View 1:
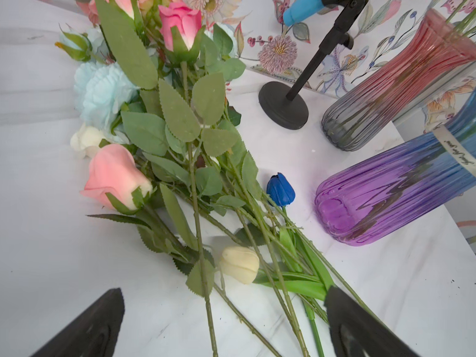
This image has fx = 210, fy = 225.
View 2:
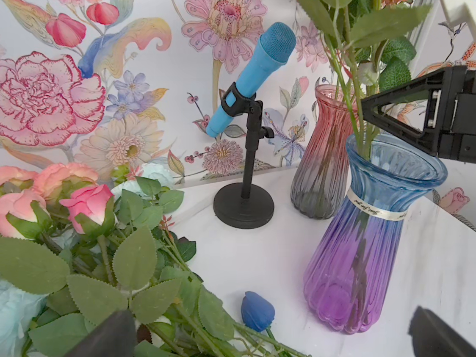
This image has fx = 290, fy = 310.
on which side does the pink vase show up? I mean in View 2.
right
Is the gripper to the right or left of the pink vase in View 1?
left
